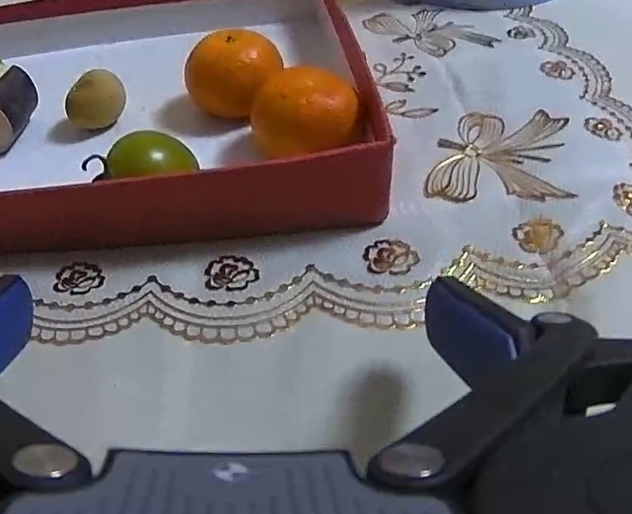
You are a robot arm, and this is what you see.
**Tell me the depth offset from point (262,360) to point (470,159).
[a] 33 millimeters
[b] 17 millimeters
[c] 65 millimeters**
c

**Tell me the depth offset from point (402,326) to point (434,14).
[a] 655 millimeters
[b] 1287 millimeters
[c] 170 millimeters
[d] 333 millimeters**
c

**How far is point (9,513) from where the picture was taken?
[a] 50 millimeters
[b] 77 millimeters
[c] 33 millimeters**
a

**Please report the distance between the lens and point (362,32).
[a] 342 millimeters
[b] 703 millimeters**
a

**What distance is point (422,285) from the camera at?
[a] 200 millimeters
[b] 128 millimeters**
a

